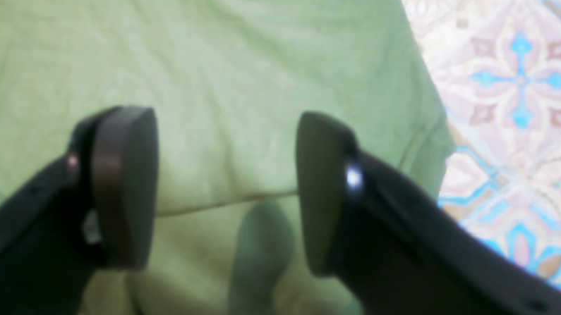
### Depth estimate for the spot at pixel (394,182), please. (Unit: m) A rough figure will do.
0.09 meters

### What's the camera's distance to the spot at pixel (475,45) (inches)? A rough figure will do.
11 inches

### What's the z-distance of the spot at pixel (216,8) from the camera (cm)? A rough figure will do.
29 centimeters

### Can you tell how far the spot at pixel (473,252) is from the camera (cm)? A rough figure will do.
7 centimeters

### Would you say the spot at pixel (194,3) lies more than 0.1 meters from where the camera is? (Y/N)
Y

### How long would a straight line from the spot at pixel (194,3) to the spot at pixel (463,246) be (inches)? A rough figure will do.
11 inches

